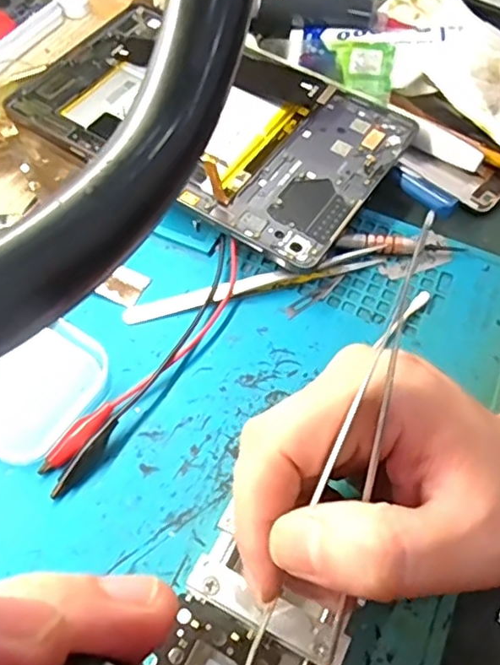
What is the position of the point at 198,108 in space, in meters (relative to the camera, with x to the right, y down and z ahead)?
(-0.010, -0.041, 0.113)

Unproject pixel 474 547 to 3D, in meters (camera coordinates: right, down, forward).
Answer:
(0.057, 0.055, 0.159)

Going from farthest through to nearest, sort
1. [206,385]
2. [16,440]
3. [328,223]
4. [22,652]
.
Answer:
[328,223] → [206,385] → [16,440] → [22,652]

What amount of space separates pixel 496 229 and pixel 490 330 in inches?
2.64

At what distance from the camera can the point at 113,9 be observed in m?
0.417

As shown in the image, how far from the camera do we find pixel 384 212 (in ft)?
1.140

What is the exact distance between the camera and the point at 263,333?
0.299 metres

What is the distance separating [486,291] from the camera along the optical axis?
318 mm

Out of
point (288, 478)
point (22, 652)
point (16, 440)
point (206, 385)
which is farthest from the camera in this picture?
point (206, 385)

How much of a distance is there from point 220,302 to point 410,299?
98 millimetres

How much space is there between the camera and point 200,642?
0.670ft

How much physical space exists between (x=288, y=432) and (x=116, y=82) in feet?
0.905

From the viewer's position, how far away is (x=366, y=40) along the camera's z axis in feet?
1.247

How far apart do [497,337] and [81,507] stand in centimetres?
21.0

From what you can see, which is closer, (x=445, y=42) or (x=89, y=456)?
(x=89, y=456)

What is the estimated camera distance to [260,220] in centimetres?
31.4

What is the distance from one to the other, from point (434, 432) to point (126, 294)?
0.588ft

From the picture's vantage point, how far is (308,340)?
0.299m

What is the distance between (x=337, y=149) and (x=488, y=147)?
3.50 inches

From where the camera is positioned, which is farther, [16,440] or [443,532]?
[16,440]

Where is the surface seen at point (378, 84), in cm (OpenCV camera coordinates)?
(7.8, -15.0, 37.1)

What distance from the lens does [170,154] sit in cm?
10.9

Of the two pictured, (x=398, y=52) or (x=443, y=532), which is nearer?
(x=443, y=532)
